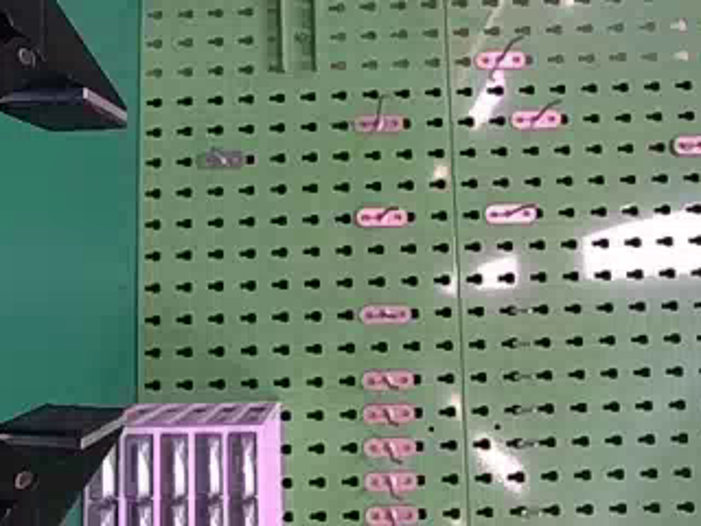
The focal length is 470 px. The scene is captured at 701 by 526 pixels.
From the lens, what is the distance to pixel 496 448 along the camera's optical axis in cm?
71.2

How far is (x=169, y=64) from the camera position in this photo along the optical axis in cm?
75.5

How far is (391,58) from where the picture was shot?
76.1 centimetres

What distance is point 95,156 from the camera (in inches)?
24.24

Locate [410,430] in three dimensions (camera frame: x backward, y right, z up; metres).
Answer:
(-0.712, 0.090, -0.253)

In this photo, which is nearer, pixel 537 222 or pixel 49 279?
pixel 49 279

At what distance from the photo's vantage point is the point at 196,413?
637 millimetres

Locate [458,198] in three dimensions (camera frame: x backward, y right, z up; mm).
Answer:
(-743, 169, 101)

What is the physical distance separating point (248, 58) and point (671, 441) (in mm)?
894

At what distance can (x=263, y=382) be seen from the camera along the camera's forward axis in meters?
0.714

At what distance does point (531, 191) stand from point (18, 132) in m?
0.678

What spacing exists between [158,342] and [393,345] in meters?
0.359

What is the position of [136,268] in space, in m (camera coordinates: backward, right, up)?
(-0.724, -0.332, -0.009)

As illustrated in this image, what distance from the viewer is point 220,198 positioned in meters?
0.737

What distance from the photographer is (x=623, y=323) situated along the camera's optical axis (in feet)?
2.395

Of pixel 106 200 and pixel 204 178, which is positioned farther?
pixel 204 178

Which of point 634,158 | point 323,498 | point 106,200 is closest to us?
point 106,200

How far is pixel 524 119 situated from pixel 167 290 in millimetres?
620

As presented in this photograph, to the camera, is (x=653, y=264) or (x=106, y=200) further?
(x=653, y=264)

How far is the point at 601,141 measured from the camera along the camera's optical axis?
753mm

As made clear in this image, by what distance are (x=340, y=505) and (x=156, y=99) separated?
0.694 meters

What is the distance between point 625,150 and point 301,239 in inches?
21.48

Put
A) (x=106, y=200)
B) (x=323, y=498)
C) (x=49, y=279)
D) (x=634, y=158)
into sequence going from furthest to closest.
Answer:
(x=634, y=158) > (x=323, y=498) > (x=106, y=200) > (x=49, y=279)
